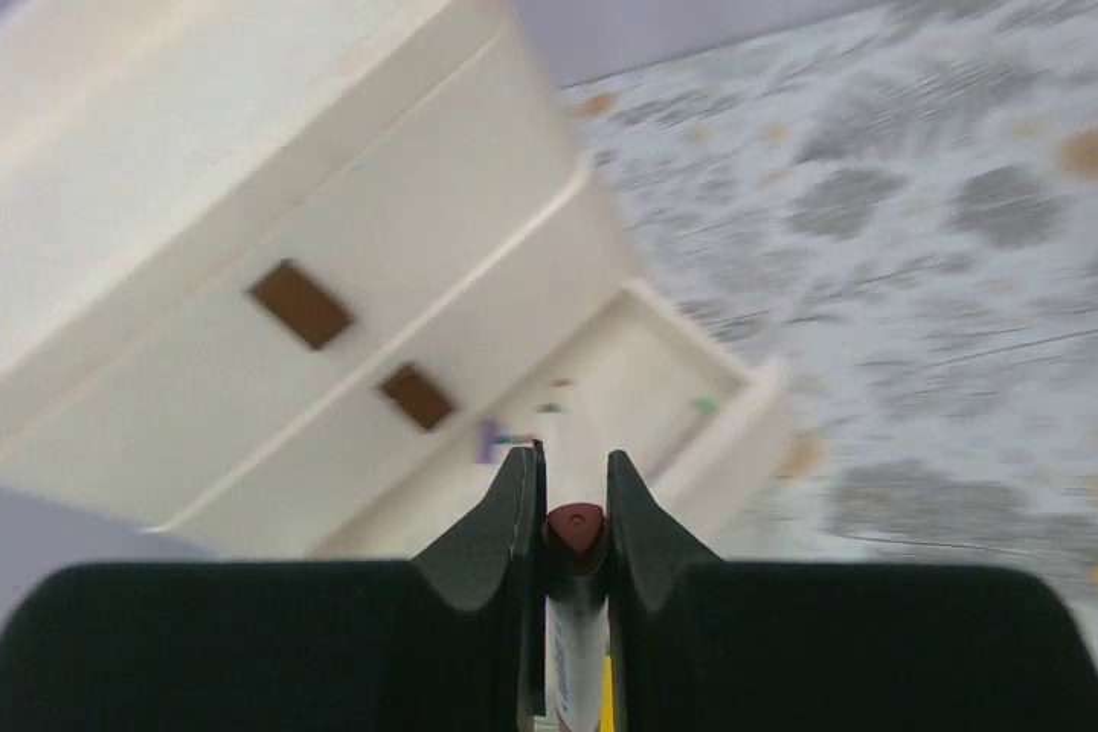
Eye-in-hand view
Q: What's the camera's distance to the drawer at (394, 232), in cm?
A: 25.6 cm
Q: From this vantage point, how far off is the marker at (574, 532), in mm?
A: 120 mm
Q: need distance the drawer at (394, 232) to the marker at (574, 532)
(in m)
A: 0.176 m
